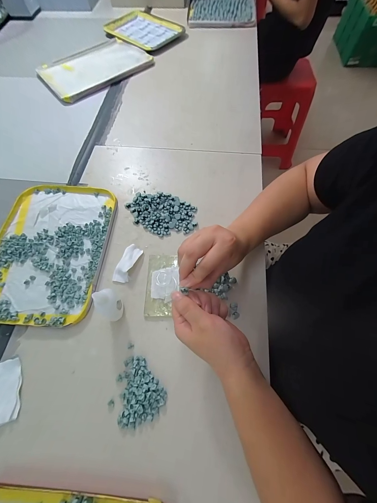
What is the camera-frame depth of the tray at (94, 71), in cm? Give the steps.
Edges: (50, 89), (138, 48)
True size across the view ≈ 30.0 cm
Size in the image = √((138 − 50)² + (89 − 48)²) = 97 px
Focal length ≈ 210 px
Depth = focal length × true size / size in the image = 210 × 30.0 / 97 = 64.9 cm
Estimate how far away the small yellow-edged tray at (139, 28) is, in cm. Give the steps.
Edges: (103, 26), (185, 32)
True size across the view ≈ 28.2 cm
Size in the image = √((185 − 103)² + (32 − 26)²) = 82 px
Depth = focal length × true size / size in the image = 210 × 28.2 / 82 = 72.2 cm
